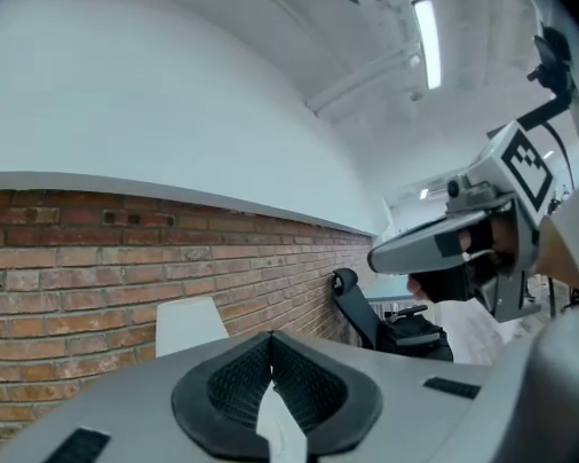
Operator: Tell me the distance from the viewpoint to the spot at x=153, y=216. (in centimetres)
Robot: roughly 45.1 cm
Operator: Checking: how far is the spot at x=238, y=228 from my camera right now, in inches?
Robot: roughly 28.1 in
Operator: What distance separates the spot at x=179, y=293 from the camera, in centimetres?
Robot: roughly 44.7 cm
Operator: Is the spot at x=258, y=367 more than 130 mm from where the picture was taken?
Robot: nope
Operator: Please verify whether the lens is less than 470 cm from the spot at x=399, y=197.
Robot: nope
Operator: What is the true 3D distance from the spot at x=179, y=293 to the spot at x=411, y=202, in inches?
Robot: roughly 309.6 in
